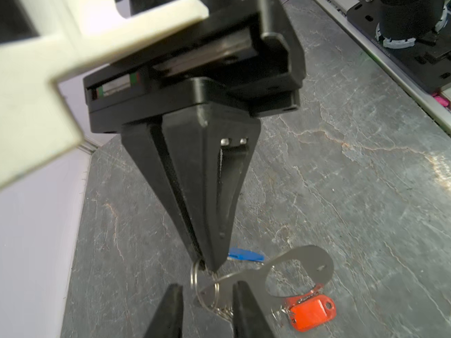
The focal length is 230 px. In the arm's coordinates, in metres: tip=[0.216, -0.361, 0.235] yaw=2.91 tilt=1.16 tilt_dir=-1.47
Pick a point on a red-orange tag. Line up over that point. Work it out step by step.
Red-orange tag: at (309, 314)
Going straight down, the gripper lands at: (327, 314)
Gap right in the picture ≈ -0.017 m
Gap up in the picture ≈ 0.001 m
Picture right, in the arm's axes = (cos(yaw), sin(yaw)) = (cos(2.91), sin(2.91)) = (-0.973, 0.230)
Picture up, in the arm's axes = (-sin(yaw), cos(yaw)) = (-0.230, -0.973)
Move = gap right * picture right + gap up * picture up = -0.017 * (-0.973, 0.230) + 0.001 * (-0.230, -0.973) = (0.016, -0.005) m
Goal = tip + move = (0.216, -0.361) + (0.016, -0.005) = (0.232, -0.366) m
Length of the move = sqrt(0.016^2 + (-0.005)^2) = 0.017 m
Lined up before the move (within 0.02 m)? 0.017 < 0.02, so yes
